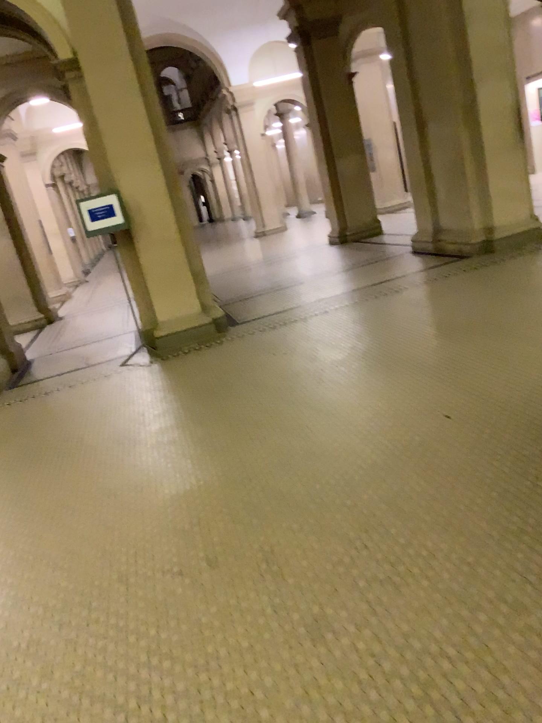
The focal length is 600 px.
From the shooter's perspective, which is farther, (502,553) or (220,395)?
(220,395)

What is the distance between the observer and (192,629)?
218 cm

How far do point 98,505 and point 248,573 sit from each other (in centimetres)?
128

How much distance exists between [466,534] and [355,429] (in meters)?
1.25

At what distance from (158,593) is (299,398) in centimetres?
203

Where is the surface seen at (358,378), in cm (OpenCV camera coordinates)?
(64, 18, 434)

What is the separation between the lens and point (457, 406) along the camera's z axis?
349 centimetres

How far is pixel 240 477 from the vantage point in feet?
10.8

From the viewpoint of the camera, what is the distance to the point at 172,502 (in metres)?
3.18

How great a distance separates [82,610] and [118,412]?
257cm

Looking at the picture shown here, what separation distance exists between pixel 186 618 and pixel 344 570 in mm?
622

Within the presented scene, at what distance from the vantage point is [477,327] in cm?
476

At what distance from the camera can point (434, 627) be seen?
1918mm

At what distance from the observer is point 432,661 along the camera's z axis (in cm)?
180

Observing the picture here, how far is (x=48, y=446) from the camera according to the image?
4516 millimetres

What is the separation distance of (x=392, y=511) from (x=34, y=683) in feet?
4.99

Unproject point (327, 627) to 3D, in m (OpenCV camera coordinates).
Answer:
(0.20, 0.93, 2.03)

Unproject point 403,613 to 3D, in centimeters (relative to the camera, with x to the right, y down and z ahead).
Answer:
(45, 87, 201)

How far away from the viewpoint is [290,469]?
10.6 feet
